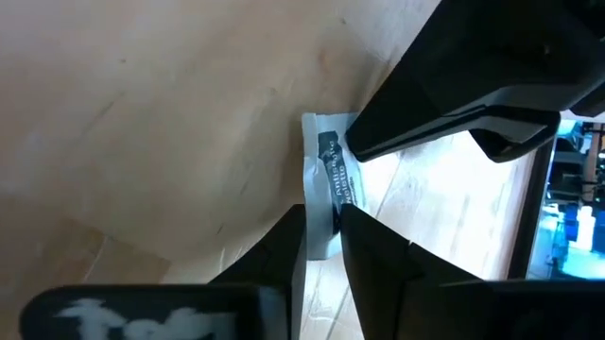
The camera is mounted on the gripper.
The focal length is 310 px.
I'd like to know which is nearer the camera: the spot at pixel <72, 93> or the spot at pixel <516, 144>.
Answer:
the spot at pixel <72, 93>
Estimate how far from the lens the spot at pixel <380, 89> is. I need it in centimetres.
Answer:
approx. 11.5 cm
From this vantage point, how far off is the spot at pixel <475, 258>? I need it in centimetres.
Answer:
approx. 28.7 cm
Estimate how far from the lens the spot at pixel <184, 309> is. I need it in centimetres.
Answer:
approx. 3.5 cm
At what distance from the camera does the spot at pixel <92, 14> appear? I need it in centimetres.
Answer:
approx. 6.2 cm
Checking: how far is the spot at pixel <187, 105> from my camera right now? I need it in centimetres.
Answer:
approx. 7.8 cm
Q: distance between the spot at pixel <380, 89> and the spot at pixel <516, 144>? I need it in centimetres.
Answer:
approx. 8.4 cm
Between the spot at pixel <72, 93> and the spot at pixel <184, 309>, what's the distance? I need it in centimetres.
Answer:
approx. 5.2 cm
